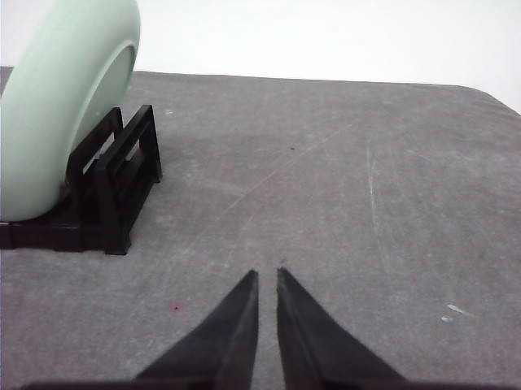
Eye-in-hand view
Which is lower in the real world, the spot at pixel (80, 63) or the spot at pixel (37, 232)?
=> The spot at pixel (37, 232)
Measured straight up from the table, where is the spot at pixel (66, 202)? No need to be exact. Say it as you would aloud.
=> Thirty-four millimetres
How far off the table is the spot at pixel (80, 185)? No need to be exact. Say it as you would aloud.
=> Fifty-six millimetres
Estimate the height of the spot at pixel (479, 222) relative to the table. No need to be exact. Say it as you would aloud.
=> Zero millimetres
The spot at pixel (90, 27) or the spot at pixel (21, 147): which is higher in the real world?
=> The spot at pixel (90, 27)
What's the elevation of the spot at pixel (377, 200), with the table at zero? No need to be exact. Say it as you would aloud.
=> Zero millimetres
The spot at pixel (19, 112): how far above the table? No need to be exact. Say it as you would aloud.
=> One hundred twenty-six millimetres
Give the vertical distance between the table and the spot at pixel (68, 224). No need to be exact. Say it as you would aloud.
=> Twenty-five millimetres
